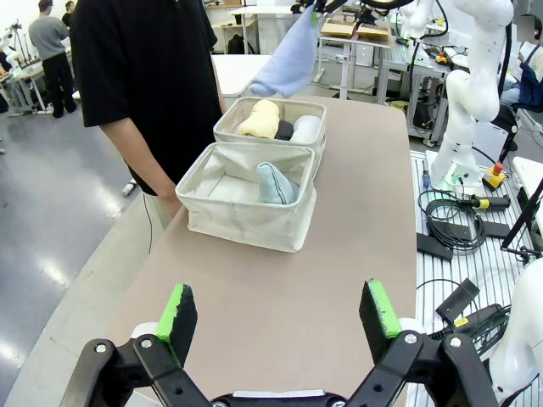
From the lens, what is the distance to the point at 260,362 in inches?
19.73

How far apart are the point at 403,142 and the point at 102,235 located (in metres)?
1.94

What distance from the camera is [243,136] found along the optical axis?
0.77m

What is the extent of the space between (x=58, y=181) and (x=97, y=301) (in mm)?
1533

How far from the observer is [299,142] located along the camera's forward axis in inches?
28.79

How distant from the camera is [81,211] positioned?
2109 mm

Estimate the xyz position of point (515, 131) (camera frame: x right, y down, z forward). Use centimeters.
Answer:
(189.8, -59.4, 178.5)

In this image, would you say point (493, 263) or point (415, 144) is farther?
point (415, 144)

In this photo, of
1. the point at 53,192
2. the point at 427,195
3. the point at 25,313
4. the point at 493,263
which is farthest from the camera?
the point at 53,192

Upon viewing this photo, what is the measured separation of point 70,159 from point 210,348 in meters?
2.98

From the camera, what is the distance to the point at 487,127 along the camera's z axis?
73.54 inches

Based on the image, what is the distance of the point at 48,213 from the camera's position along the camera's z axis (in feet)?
6.95

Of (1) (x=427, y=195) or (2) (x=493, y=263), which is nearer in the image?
(2) (x=493, y=263)

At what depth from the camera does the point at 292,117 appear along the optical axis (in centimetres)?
93.3

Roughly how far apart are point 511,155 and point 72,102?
208.82 inches

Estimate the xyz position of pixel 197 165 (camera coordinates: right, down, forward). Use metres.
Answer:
(-0.182, -0.104, 0.741)

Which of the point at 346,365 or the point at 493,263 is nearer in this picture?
the point at 346,365

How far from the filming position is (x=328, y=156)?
3.000ft

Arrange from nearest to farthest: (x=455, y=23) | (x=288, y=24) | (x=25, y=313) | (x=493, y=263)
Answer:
(x=493, y=263), (x=25, y=313), (x=455, y=23), (x=288, y=24)

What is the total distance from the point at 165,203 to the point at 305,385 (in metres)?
0.64

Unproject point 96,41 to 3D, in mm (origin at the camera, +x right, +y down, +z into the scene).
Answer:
(-396, -376, 546)

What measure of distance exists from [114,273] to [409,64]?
2.52 m

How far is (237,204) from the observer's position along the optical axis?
605mm
